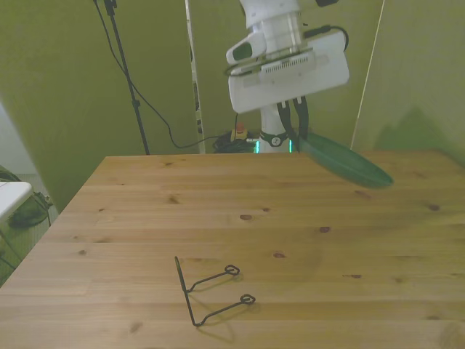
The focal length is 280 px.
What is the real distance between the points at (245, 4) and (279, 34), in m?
0.075
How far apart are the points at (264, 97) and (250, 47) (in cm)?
8.3
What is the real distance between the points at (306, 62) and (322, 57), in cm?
2.5
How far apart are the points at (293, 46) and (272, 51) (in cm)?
3.3
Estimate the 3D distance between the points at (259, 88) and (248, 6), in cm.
12.2
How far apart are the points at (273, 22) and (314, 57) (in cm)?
8.8
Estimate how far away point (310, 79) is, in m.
0.462
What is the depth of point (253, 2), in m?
0.416
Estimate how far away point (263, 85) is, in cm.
47.3
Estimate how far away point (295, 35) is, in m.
0.423
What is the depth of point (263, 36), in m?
0.425
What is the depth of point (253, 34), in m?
0.428
